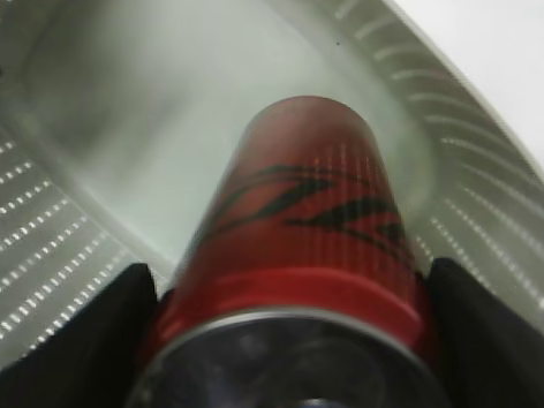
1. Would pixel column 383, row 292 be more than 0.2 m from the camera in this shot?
no
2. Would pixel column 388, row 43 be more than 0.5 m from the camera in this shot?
no
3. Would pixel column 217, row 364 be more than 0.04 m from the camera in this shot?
yes
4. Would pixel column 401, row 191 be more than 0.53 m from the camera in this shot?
no
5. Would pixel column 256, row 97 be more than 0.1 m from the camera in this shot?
yes
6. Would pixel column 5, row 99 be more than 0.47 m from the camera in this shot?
no
